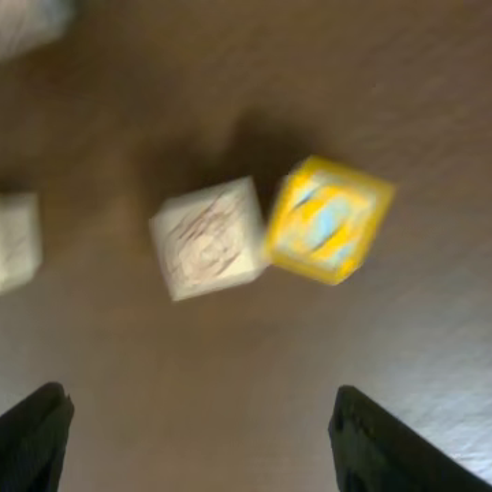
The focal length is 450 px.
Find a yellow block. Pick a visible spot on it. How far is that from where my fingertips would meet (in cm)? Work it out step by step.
Where the fingertips would meet: at (196, 407), depth ≈ 9.5 cm
Yellow block: at (332, 202), depth ≈ 14.3 cm
Ahead = object depth − fingertip depth = 14.3 − 9.5 = 4.8 cm
Right of the fingertips ≈ 4.4 cm
Down from the fingertips ≈ -4.8 cm
Distance = √(ahead² + right² + down²) = √(4.8² + 4.4² + (-4.8)²) = 8.1 cm
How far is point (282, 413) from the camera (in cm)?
18.8
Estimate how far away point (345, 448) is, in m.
0.09
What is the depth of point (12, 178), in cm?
18.7
